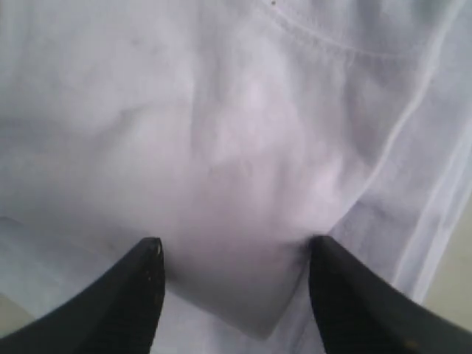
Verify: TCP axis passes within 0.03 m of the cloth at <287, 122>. no
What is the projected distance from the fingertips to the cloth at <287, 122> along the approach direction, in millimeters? about 16 mm
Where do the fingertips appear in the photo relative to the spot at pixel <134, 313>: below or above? above
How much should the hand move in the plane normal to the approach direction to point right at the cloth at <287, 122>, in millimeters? right 16 mm, up 45 mm
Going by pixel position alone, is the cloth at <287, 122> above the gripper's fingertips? yes
